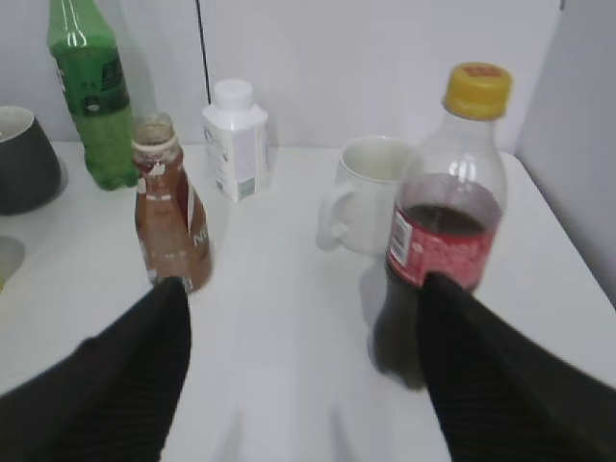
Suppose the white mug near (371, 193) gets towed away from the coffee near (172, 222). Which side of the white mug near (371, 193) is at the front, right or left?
right

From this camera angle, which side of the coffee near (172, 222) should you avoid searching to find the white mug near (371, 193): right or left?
left

